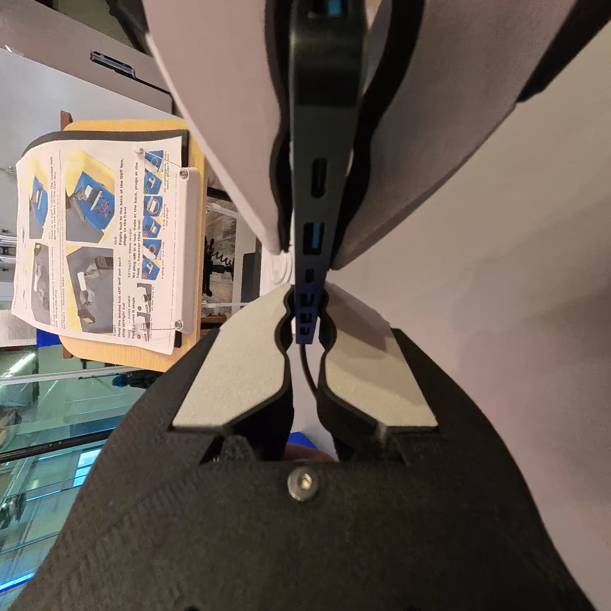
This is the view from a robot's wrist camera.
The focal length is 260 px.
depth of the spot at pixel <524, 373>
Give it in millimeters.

around 182 mm

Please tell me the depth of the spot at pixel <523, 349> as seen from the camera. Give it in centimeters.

around 18.2 cm

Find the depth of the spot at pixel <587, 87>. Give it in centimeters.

around 15.8 cm

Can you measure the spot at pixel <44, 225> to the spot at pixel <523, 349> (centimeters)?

around 61.1 cm

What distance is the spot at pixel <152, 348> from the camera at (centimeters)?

around 36.0 cm

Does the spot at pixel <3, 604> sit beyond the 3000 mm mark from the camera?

yes

